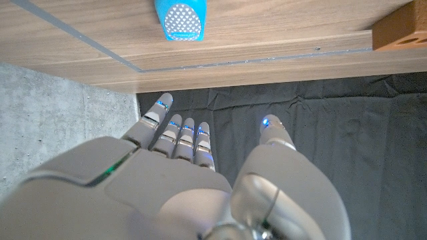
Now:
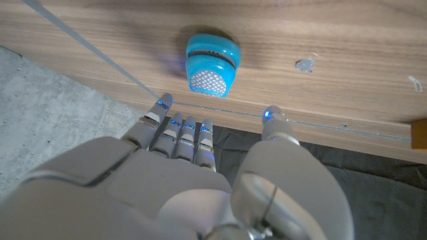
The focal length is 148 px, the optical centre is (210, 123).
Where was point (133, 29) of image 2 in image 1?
out of view
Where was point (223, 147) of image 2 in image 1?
[213, 108]
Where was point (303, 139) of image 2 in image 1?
[286, 78]
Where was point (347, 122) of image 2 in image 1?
[319, 44]
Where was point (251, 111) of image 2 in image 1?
[232, 57]
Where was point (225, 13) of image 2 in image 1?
out of view
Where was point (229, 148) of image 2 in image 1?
[219, 108]
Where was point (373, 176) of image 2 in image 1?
[349, 98]
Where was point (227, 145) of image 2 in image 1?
[217, 105]
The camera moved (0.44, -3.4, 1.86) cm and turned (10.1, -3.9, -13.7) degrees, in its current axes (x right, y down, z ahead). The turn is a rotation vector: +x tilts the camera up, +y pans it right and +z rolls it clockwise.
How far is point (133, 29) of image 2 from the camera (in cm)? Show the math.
Same point in image 1: out of view, so can't triangulate
Depth: about 14.9 cm
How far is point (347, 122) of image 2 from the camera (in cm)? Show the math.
Same point in image 1: (319, 44)
Lens distortion: small, but non-square pixels can throw off triangulation
Depth: about 27.6 cm
